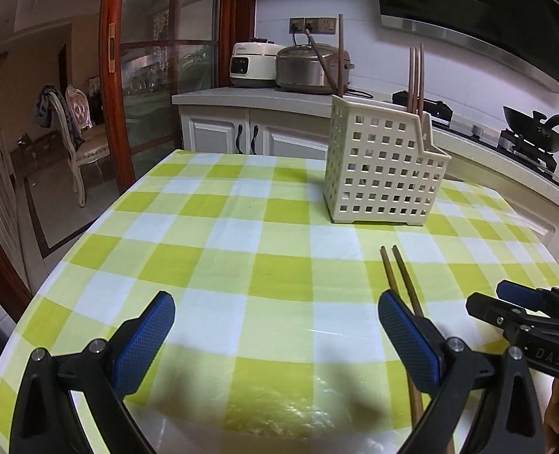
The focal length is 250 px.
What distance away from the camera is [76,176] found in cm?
151.4

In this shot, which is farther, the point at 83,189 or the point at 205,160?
the point at 83,189

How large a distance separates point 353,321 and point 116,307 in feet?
0.688

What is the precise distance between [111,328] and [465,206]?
55.3cm

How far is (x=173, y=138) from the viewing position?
1168 millimetres

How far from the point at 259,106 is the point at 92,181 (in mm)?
2326

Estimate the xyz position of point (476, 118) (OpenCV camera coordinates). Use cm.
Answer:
(89.4, -48.7, 77.4)

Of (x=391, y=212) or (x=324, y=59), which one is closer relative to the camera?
(x=391, y=212)

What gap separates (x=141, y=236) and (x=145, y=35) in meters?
1.060

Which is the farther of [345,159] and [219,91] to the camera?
[219,91]

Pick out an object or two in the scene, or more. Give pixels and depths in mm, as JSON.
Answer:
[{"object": "tablecloth", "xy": [205, 242], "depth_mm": 265}]

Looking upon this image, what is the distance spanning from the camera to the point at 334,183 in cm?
28.8

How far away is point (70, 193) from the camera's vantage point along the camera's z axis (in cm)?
184.8

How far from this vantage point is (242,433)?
0.375ft

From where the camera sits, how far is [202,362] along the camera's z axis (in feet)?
0.506

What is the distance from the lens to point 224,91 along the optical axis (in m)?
0.912

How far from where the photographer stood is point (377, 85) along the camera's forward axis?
969 millimetres

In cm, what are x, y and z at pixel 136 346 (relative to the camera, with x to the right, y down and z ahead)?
(-5.2, 4.3, 7.1)
